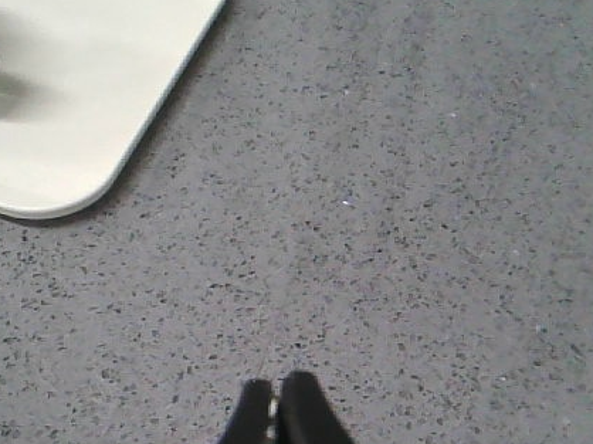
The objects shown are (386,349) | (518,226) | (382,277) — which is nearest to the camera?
(386,349)

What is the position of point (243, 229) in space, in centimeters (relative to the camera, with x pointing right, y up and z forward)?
(-2.4, -0.3, 31.8)

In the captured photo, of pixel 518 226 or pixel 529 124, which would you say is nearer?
pixel 518 226

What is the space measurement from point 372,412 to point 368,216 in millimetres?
98

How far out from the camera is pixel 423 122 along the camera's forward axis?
375mm

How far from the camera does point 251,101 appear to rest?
373 millimetres

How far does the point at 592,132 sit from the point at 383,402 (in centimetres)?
20.4

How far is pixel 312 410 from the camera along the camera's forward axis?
0.100m

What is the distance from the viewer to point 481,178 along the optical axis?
0.353 metres

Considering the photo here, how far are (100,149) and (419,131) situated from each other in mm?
164

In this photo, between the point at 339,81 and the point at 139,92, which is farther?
the point at 339,81

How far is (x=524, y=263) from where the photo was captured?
0.321 m

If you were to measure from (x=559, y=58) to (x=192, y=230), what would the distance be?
0.249 m

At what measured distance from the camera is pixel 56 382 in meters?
0.262

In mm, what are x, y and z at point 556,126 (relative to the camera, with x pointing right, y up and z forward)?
(139, 51, 382)

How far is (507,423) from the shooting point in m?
0.270

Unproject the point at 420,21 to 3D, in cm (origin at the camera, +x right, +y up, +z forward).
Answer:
(7.5, 12.2, 43.3)

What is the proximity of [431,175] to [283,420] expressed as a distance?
0.879ft

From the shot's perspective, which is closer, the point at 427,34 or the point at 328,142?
the point at 328,142

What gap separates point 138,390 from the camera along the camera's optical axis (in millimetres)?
263

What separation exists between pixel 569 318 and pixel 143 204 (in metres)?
0.195

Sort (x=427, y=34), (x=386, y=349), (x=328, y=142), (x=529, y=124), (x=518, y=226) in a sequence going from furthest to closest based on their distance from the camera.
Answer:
(x=427, y=34), (x=529, y=124), (x=328, y=142), (x=518, y=226), (x=386, y=349)

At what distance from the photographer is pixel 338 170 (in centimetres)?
34.7
